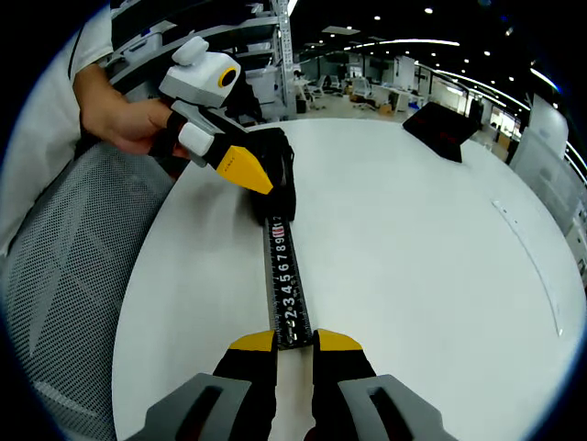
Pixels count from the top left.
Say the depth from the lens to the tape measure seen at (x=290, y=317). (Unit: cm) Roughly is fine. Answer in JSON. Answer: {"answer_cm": 12}
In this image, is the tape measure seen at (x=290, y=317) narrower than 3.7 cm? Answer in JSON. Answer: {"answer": true}
